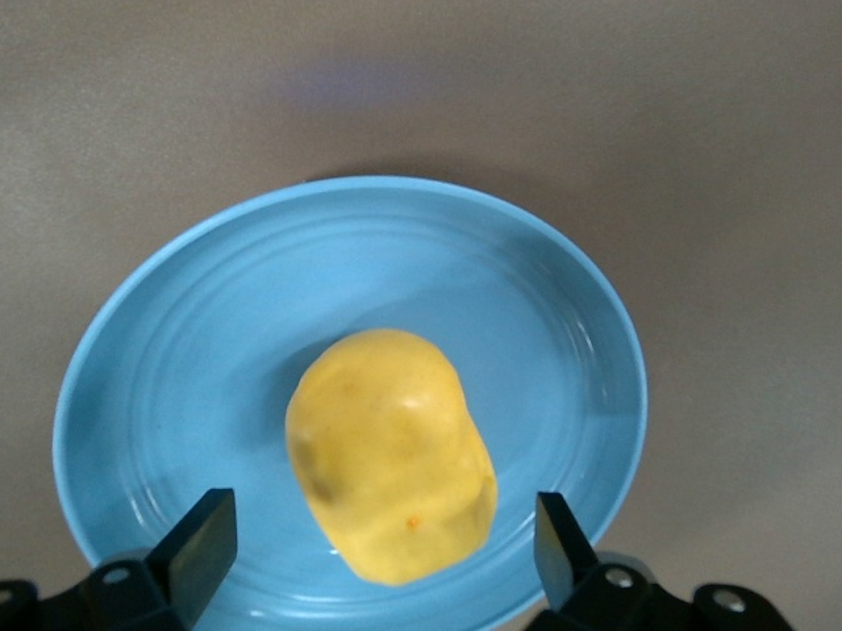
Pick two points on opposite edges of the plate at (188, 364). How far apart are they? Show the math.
True span ≈ 19.0 cm
Opposite edges: (58, 403), (645, 403)
Span in the image = 645 - 58 = 587 px
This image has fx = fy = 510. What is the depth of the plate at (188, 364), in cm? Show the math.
Distance = focal length × true span / span in the image = 510 × 19.0 / 587 = 16.5 cm
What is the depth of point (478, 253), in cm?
17.0
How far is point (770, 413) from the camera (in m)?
0.233
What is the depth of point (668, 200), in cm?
18.5
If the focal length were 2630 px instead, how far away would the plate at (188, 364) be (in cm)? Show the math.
Distance = focal length × true span / span in the image = 2630 × 19.0 / 587 = 85.1 cm
